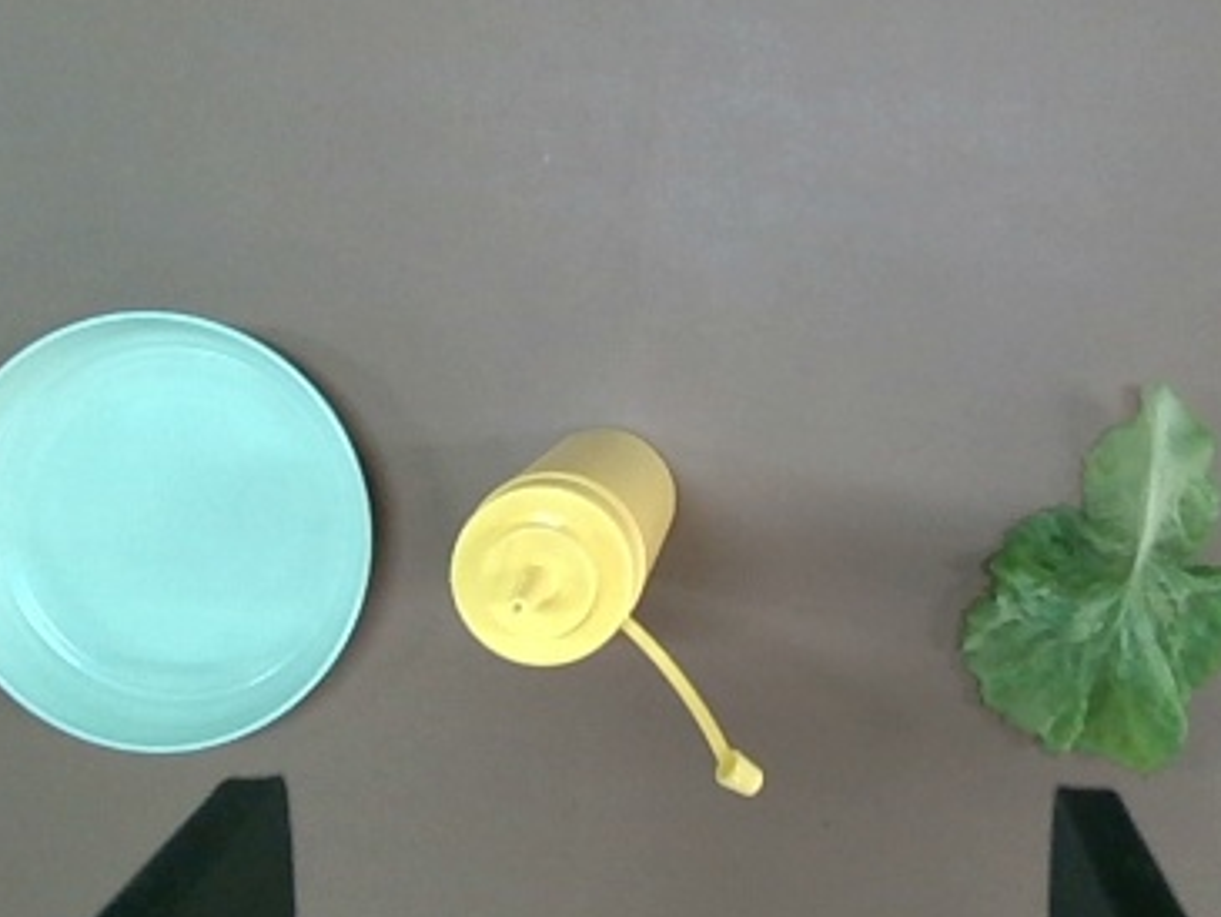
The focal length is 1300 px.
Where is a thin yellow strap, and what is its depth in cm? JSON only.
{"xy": [737, 774], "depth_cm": 51.0}
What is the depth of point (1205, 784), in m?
0.594
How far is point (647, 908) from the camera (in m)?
0.602
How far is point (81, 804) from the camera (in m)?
0.607
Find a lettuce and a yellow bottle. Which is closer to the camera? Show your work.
Lettuce: pixel (1092, 634), depth: about 57.3 cm
Yellow bottle: pixel (550, 560), depth: about 42.5 cm
Compare the depths: 42.5 < 57.3
Answer: yellow bottle
